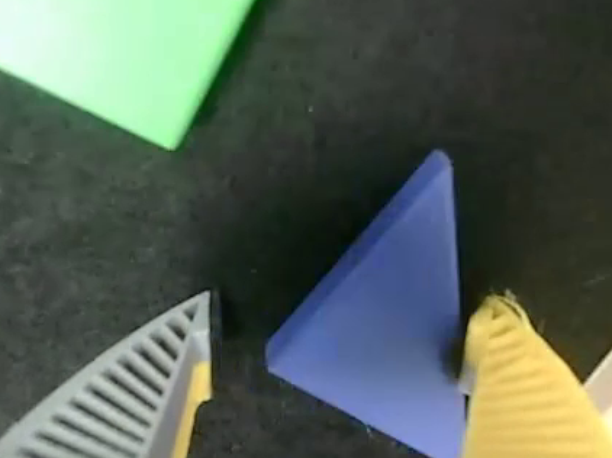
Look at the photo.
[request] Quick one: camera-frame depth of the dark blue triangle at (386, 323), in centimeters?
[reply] 11.1cm
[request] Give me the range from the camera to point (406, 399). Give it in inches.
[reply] 4.7in
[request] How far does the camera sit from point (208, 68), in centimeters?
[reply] 8.6cm
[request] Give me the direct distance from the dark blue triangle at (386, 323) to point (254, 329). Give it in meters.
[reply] 0.023m
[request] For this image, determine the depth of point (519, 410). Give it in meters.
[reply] 0.096m
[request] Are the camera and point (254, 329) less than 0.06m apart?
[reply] No
